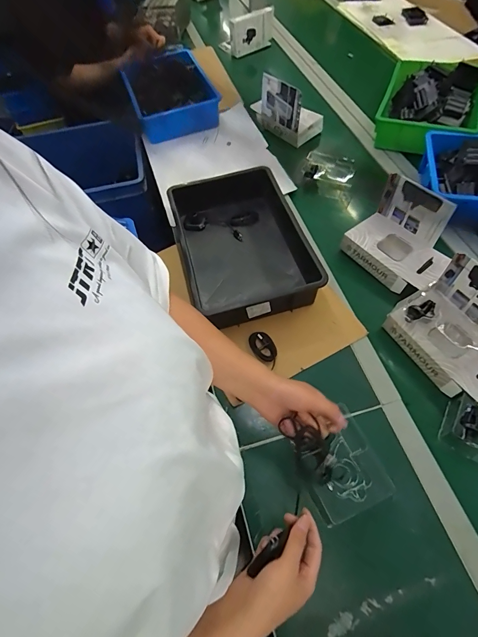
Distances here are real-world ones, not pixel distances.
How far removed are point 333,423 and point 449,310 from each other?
0.393 meters

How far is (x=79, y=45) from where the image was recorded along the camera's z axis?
51.53 inches

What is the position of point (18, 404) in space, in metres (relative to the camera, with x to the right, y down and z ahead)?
(-0.120, 0.047, 0.182)

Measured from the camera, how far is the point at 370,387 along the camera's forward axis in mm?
651

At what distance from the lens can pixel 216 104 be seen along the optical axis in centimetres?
110.9

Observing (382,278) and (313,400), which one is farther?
(382,278)

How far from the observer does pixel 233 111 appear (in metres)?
1.164

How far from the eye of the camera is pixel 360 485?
0.531 metres

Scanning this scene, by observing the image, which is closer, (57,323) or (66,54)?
(57,323)

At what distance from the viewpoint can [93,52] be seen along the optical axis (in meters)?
1.353

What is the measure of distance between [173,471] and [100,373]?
0.085 m

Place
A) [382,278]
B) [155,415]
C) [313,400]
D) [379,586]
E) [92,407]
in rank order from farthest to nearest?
[382,278] → [379,586] → [313,400] → [155,415] → [92,407]

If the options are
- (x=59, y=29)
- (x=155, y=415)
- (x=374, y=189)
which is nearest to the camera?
(x=155, y=415)

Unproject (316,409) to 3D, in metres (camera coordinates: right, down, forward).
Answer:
(0.101, 0.118, 0.437)

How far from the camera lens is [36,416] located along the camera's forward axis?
0.186 m

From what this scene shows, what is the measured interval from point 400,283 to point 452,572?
52.1cm

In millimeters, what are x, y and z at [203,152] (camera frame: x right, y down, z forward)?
(-120, -562, 1133)

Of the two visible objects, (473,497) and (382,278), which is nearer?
(473,497)

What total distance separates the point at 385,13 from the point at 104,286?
208.6cm

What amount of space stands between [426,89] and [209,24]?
147.3 cm

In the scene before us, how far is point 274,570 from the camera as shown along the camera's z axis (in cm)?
35.1

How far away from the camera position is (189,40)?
1548 millimetres

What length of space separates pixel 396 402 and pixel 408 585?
27.8 cm
